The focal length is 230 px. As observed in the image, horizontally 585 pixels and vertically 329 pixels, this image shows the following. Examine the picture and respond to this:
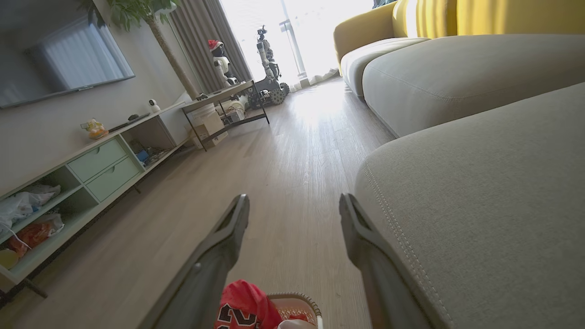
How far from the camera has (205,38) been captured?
3475mm

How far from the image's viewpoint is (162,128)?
2.12 m

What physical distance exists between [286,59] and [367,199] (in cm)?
376.8

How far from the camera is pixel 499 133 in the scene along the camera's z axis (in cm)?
32.8

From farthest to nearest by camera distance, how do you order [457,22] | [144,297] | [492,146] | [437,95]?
[457,22], [144,297], [437,95], [492,146]

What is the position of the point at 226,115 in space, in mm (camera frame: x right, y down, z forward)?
(-812, -617, 2860)

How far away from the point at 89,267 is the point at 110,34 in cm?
233.3

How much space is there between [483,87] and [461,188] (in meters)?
0.44

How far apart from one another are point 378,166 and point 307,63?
144.14 inches

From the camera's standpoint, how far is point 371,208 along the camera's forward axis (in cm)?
35.9

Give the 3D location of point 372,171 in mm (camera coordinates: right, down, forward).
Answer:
(148, 12, 414)

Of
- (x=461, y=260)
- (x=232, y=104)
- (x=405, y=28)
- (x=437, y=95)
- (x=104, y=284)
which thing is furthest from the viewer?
(x=232, y=104)

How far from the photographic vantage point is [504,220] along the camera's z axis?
0.22 metres

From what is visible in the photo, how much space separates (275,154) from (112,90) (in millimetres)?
1802

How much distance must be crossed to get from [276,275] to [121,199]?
1927 millimetres

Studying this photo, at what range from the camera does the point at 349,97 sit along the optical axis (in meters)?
2.23

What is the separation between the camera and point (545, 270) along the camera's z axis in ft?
0.56

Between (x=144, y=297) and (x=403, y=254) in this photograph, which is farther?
(x=144, y=297)

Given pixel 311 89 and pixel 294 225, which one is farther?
pixel 311 89

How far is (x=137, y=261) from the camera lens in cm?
106.6

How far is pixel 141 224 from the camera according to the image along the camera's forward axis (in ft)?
4.59

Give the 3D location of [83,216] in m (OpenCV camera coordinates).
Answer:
(-1.267, 0.317, 1.355)

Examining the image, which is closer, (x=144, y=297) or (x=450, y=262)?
(x=450, y=262)
